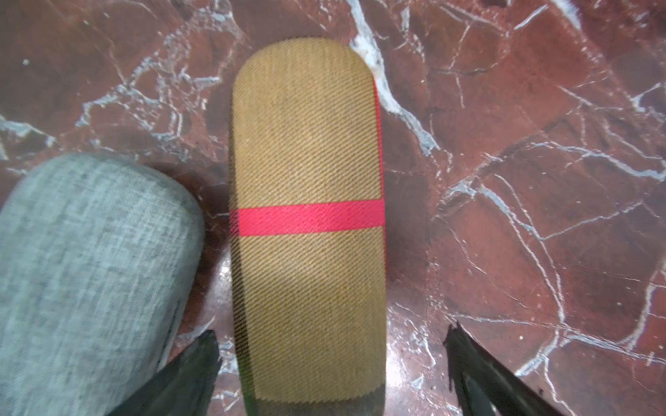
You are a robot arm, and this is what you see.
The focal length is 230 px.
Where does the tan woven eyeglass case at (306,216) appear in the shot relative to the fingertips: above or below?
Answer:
above
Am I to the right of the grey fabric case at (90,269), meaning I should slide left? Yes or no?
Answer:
yes
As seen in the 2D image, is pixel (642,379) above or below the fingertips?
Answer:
below
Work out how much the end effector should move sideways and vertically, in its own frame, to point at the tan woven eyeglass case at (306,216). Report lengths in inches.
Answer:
left 0.4 in, up 1.9 in
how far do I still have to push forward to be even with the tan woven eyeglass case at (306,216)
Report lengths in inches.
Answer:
~0.3 in
